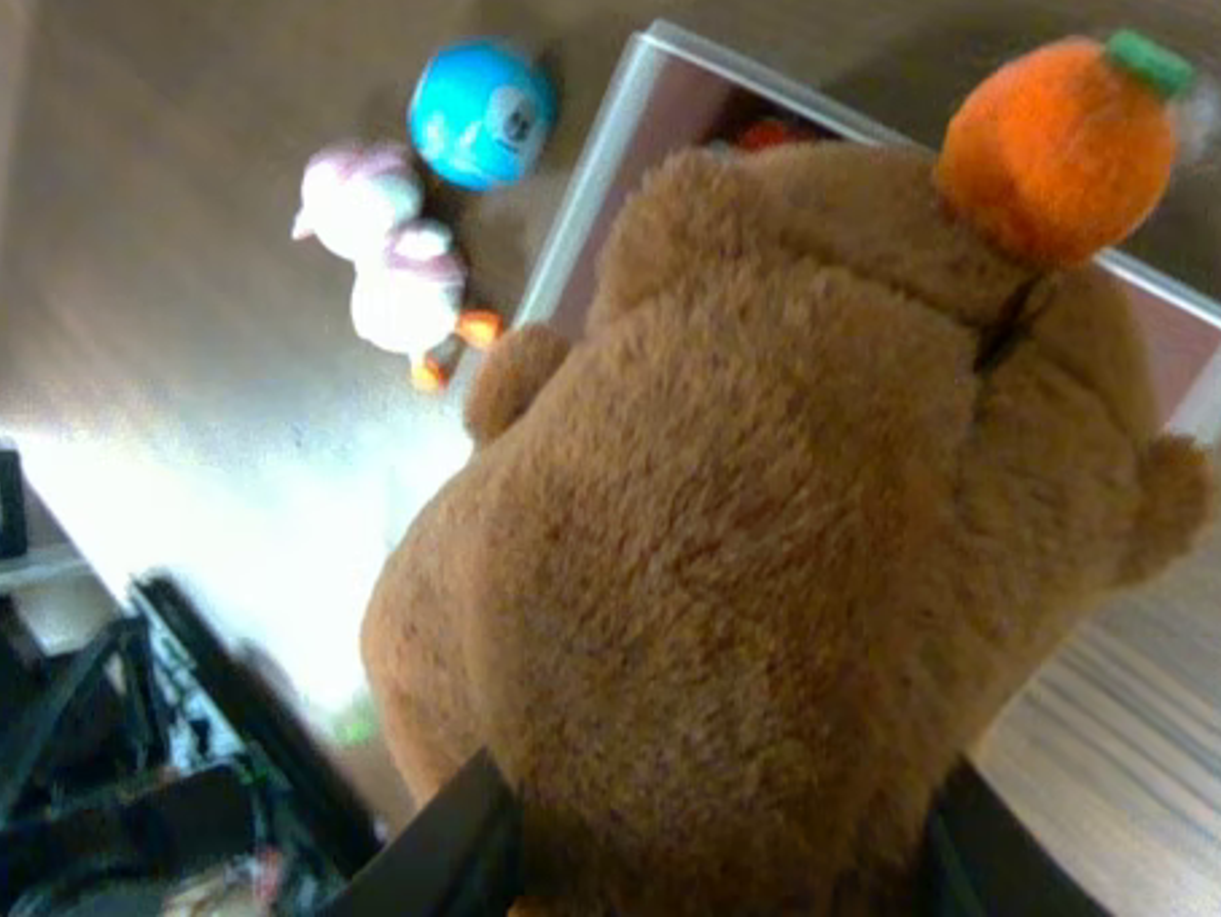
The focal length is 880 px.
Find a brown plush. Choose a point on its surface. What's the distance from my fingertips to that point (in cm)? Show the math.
Where the fingertips would meet: pixel (686, 750), depth ≈ 9.5 cm
Brown plush: pixel (800, 504), depth ≈ 7.6 cm
Forward = object depth − fingertip depth = 7.6 − 9.5 = -1.9 cm
Right of the fingertips ≈ 1.0 cm
Down from the fingertips ≈ -2.8 cm
Distance = √(forward² + right² + down²) = √((-1.9)² + 1.0² + (-2.8)²) = 3.5 cm
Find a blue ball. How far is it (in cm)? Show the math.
Location: (485, 92)
Edges: (448, 177), (512, 50)
Span in pixels = √((512 − 448)² + (177 − 50)²) = 142 px
Actual span ≈ 6.2 cm
Depth = focal length × actual span ÷ span in pixels = 880 × 6.2 ÷ 142 = 38.4 cm
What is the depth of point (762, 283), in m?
0.09
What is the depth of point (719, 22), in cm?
36.4
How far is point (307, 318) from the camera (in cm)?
53.2
